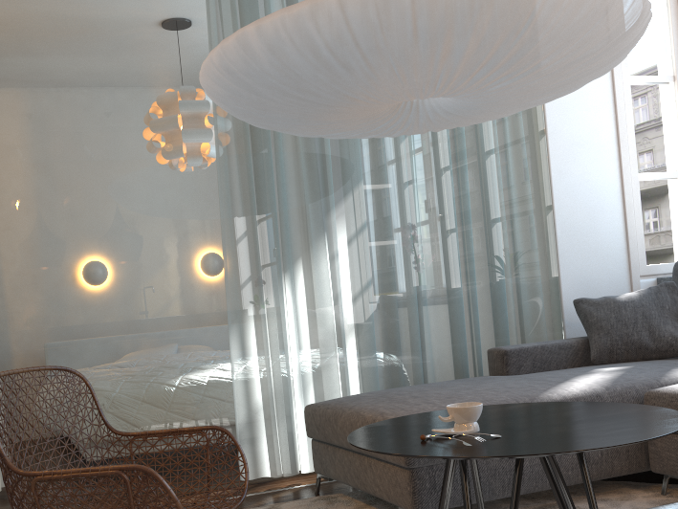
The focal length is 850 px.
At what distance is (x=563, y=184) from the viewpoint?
458 cm

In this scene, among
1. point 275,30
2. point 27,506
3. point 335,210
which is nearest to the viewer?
point 275,30

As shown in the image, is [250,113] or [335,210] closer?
[250,113]

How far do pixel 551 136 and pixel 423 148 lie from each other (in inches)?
29.9

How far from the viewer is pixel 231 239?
385 centimetres

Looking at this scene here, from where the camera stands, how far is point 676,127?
22.7 metres

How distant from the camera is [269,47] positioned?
7.98 ft

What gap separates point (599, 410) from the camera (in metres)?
2.32

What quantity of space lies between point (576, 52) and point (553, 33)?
17cm

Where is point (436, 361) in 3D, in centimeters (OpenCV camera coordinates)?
(48, 53, 420)

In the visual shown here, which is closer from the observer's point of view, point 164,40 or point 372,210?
point 164,40

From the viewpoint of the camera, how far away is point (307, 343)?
3941 mm

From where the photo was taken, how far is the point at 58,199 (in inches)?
140

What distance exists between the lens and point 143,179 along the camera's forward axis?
3.72 m

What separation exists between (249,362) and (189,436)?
94 centimetres

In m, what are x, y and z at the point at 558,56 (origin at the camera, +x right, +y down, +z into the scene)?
(0.64, -0.57, 2.57)

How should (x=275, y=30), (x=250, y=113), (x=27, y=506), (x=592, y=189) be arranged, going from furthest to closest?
(x=592, y=189), (x=250, y=113), (x=27, y=506), (x=275, y=30)

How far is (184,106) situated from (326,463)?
1.70 meters

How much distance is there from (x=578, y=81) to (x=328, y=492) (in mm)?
1989

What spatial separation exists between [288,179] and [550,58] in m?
1.66

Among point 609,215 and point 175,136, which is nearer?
point 175,136

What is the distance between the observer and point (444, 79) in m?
2.55

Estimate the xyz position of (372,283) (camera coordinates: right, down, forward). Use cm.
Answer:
(16, 14, 410)
